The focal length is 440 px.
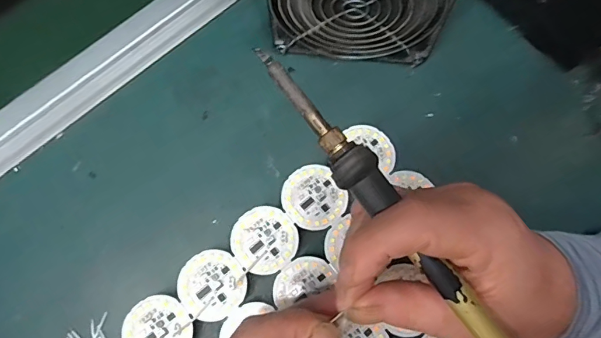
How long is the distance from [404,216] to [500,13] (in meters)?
0.26

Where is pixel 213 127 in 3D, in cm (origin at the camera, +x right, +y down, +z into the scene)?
(-6.6, -3.1, 33.5)

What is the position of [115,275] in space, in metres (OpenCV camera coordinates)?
(-0.131, 0.076, 0.311)

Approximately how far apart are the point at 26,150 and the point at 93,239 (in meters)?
0.09

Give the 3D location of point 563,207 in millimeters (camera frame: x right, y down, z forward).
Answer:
(192, 28, 321)

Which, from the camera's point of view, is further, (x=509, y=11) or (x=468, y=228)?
(x=509, y=11)

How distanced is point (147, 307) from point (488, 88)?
29.1cm

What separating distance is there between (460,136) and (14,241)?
33.7 centimetres

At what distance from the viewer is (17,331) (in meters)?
0.31

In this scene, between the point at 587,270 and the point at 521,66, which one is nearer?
the point at 587,270

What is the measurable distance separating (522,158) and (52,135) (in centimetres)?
35.5

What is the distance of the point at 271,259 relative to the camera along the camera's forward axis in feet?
0.96

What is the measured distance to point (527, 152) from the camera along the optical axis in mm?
329

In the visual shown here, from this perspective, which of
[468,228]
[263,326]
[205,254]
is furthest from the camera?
[205,254]

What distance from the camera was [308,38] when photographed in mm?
329

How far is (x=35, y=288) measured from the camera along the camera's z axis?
0.31 m

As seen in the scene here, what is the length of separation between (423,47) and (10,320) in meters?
0.35

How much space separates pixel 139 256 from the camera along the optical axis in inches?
12.31

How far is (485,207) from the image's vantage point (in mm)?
198

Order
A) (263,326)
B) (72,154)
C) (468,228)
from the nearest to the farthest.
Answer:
(468,228) → (263,326) → (72,154)

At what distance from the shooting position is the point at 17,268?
0.32 meters

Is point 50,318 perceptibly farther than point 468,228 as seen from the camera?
Yes

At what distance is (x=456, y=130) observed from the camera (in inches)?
13.00
